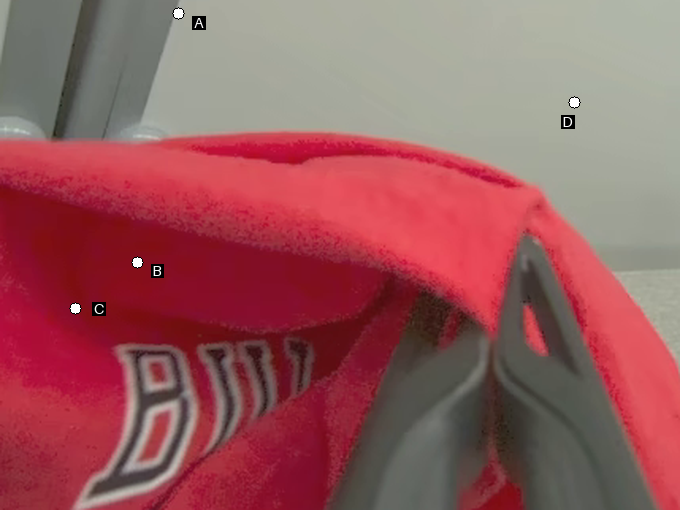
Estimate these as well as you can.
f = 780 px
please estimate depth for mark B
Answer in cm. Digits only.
11.3

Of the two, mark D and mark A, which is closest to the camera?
mark A

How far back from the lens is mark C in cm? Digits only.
11.5

